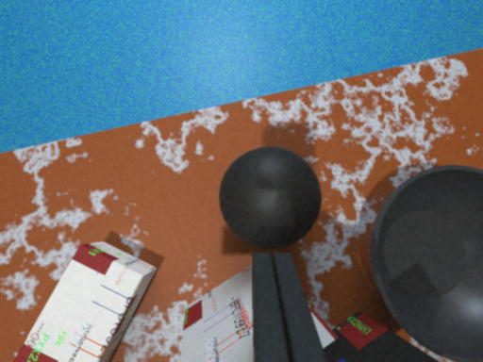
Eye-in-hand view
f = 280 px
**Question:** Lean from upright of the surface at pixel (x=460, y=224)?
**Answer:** 54°.

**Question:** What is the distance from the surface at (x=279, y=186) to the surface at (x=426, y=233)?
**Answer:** 0.14 meters.

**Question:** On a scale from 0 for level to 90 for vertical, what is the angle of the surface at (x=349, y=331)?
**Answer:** 90°.

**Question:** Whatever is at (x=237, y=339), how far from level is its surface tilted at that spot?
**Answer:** 79°.

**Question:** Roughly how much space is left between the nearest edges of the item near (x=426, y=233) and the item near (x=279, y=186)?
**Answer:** 0.04 meters.

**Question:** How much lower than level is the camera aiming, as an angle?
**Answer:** 80°.

